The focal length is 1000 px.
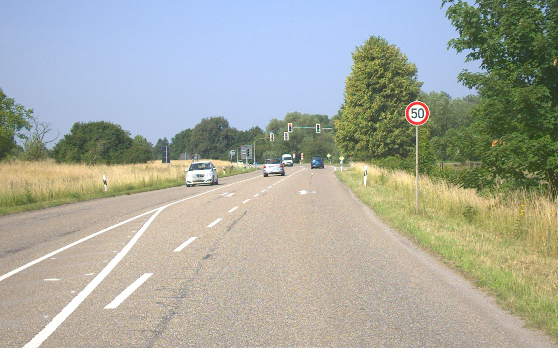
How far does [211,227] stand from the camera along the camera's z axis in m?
21.8

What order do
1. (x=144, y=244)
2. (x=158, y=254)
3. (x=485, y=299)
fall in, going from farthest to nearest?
(x=144, y=244) > (x=158, y=254) > (x=485, y=299)

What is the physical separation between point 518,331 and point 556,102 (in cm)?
1548

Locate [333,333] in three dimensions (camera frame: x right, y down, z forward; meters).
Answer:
(0.49, 1.41, 8.69)

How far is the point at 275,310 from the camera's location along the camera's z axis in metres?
9.97

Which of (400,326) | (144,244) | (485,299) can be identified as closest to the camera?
(400,326)

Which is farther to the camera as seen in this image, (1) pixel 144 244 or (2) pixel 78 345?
(1) pixel 144 244

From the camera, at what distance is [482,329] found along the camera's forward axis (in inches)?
356

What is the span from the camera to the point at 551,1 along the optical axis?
23.1 m

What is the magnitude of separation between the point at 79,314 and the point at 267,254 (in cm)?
622

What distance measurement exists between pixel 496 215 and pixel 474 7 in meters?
5.24

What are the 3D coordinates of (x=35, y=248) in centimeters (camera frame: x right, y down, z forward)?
(-417, 134, 1717)

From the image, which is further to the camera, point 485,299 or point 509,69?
point 509,69

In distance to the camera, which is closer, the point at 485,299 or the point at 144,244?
the point at 485,299

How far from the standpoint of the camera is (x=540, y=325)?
29.4ft

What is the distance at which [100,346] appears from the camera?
8.09 metres

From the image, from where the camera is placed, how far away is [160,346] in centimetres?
812

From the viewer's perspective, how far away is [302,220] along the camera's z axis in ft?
79.9

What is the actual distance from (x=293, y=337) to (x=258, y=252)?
755 cm

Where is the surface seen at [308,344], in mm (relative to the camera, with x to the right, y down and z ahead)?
(261, 1438, 8280)

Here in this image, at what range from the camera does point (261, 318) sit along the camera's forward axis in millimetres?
9537

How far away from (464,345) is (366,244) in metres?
9.54

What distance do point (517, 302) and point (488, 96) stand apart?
43.9 feet
